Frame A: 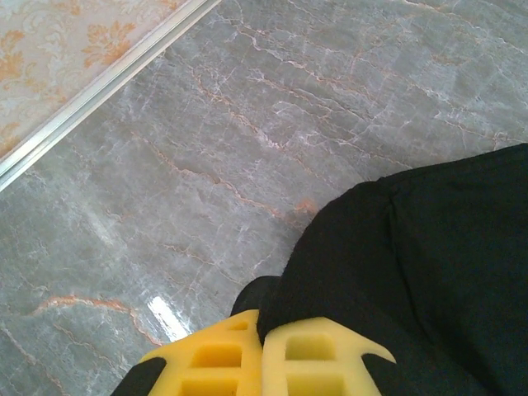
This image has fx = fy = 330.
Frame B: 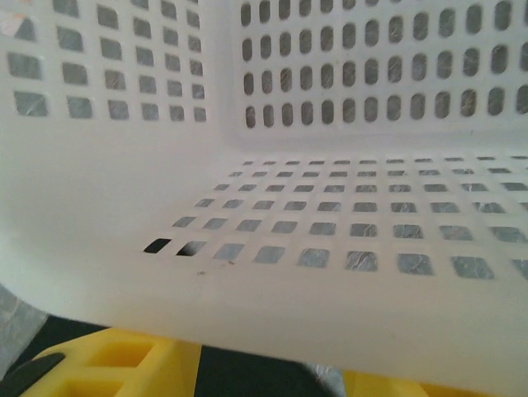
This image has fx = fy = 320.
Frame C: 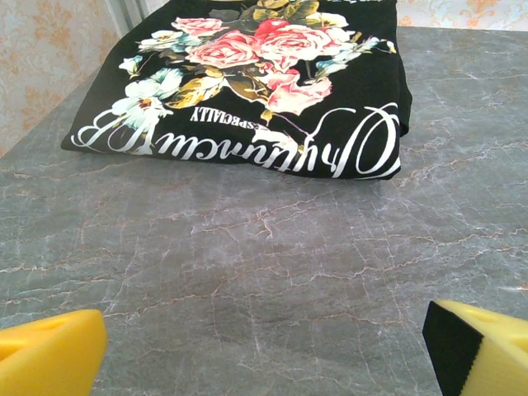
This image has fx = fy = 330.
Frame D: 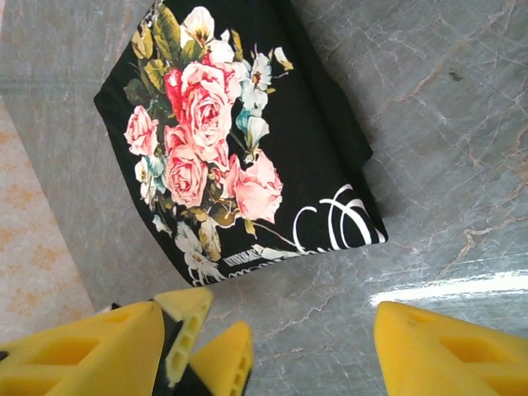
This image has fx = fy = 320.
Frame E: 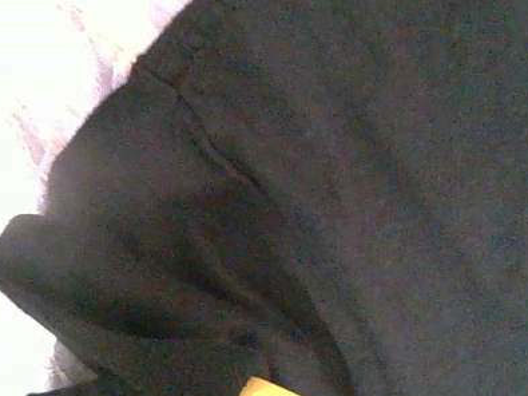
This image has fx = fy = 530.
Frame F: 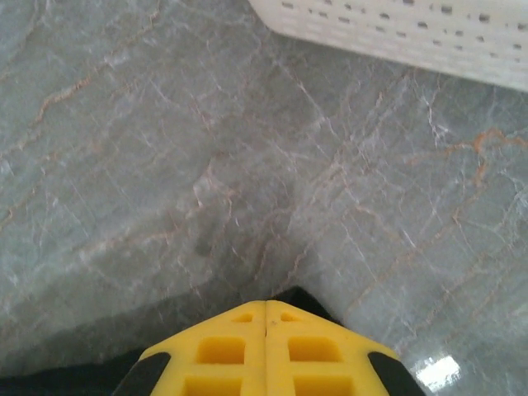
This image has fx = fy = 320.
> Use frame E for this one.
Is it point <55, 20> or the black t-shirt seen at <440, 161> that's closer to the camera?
It looks like point <55, 20> is nearer.
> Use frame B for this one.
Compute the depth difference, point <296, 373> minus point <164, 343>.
11.1 cm farther.
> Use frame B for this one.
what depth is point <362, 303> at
The depth is 6.0 cm.
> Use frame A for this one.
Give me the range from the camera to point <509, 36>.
About 23.4 cm from the camera.
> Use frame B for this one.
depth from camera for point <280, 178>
15.6 cm or so.
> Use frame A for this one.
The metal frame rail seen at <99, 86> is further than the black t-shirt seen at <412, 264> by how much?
Depth difference is 5.2 cm.
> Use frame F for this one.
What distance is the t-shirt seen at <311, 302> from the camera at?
About 16.0 cm from the camera.
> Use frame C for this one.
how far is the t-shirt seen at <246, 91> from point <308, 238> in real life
Around 11.7 cm.
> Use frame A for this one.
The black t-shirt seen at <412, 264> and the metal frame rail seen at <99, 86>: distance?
My estimate is 28.0 cm.
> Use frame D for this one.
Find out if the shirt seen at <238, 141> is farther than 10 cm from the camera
Yes.
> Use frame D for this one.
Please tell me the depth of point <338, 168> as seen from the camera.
19.4 cm.
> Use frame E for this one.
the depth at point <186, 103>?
Close to 15.5 cm.
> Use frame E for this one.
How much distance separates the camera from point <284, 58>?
Somewhere near 15.8 cm.
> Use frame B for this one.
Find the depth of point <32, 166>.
10.1 cm, roughly.
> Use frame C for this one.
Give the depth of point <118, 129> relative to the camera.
Roughly 23.1 cm from the viewpoint.
